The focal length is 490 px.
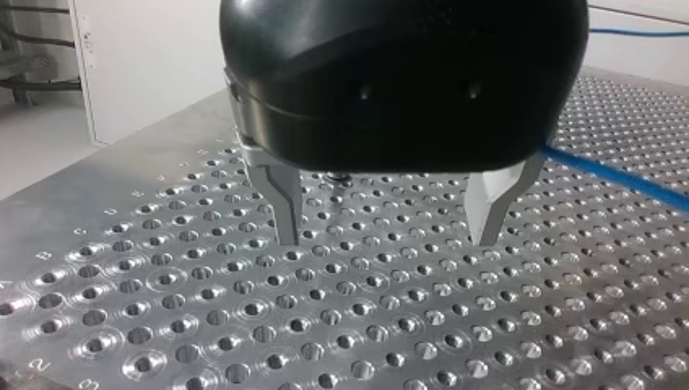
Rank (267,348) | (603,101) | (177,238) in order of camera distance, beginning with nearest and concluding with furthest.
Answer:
(267,348)
(177,238)
(603,101)

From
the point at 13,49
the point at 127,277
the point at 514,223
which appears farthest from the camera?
the point at 13,49

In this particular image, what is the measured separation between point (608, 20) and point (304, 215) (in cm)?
100.9

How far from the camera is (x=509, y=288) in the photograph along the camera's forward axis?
0.236 m

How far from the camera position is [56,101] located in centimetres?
189.8

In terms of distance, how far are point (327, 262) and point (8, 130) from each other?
186.0cm

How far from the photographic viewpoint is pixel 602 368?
0.655 feet

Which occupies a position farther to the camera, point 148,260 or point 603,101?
point 603,101

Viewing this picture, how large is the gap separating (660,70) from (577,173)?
85.5cm

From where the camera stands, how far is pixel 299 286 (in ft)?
0.709

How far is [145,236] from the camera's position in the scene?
0.231 m

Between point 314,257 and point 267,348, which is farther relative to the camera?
point 314,257

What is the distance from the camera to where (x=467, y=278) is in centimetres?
23.8

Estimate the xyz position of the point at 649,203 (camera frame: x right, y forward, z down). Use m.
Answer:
(0.201, 0.334, -0.004)

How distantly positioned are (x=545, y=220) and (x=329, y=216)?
13.1 cm

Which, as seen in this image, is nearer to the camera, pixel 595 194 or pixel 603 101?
pixel 595 194

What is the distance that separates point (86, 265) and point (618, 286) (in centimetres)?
24.9

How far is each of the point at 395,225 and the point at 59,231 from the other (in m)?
0.163

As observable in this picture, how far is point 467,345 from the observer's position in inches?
7.88

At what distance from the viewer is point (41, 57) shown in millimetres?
1795

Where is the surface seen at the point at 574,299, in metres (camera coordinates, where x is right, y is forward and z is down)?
(0.107, 0.236, 0.043)

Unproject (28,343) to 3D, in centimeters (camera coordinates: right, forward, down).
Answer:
(-11.2, 17.2, 4.6)

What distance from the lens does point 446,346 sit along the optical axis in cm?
19.8
